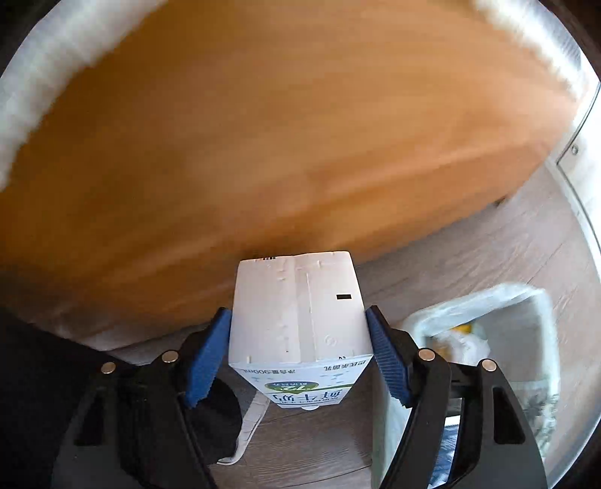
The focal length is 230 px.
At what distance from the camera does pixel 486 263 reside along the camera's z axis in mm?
302

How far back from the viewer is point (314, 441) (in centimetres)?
23.0

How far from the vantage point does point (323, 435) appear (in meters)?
0.233

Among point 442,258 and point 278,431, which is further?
point 442,258

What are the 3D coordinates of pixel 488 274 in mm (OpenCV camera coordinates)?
(323, 42, 295)

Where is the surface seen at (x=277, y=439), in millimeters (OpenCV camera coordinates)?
(-30, 256, 233)

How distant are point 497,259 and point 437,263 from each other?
0.482ft

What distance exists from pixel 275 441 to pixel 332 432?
79 millimetres

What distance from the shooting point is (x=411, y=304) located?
0.294 m

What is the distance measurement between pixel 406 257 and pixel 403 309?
0.249ft

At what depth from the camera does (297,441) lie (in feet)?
0.757

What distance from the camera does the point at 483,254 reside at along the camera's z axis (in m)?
0.308

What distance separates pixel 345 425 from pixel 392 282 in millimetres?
212

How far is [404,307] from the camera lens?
0.293m

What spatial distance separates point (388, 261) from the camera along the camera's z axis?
1.035ft
